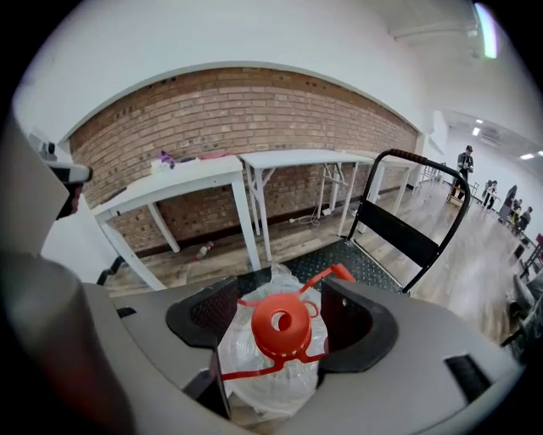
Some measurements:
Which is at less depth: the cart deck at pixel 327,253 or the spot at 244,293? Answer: the spot at 244,293
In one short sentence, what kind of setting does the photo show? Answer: The photo shows a large indoor room with white walls and a section of exposed brick.
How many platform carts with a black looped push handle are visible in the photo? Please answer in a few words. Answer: One cart.
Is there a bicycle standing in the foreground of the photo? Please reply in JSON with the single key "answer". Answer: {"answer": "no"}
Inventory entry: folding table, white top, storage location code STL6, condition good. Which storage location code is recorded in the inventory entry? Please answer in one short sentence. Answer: The recorded storage location code is STL6.
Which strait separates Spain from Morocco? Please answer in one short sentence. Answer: The Strait of Gibraltar separates Spain from Morocco.
